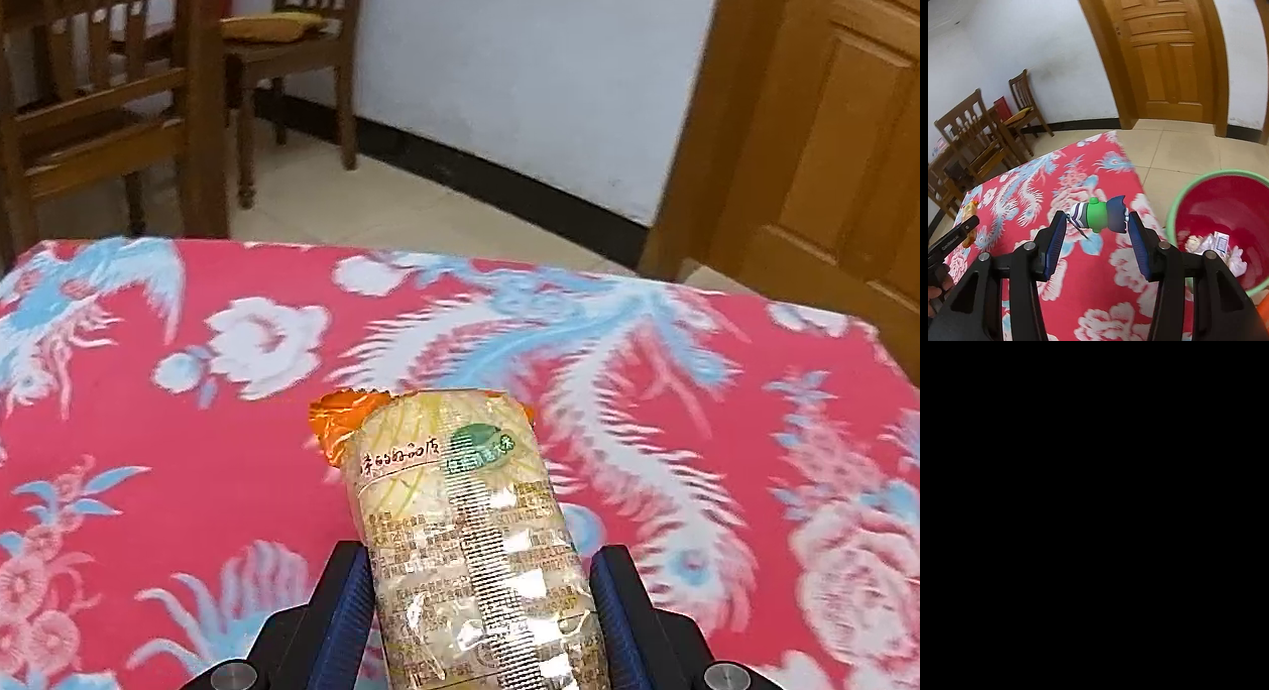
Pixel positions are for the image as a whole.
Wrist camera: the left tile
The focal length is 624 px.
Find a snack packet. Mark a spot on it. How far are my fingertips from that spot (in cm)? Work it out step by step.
Where the fingertips would meet: at (486, 559), depth ≈ 13.1 cm
Snack packet: at (478, 607), depth ≈ 10.4 cm
Forward = object depth - fingertip depth = 10.4 - 13.1 = -2.7 cm
Right of the fingertips ≈ -0.1 cm
Down from the fingertips ≈ 0.2 cm
Total distance = sqrt(forward^2 + right^2 + down^2) = sqrt((-2.7)^2 + (-0.1)^2 + 0.2^2) = 2.7 cm
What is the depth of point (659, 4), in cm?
115.4
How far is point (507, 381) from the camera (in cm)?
28.3
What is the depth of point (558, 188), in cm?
155.6
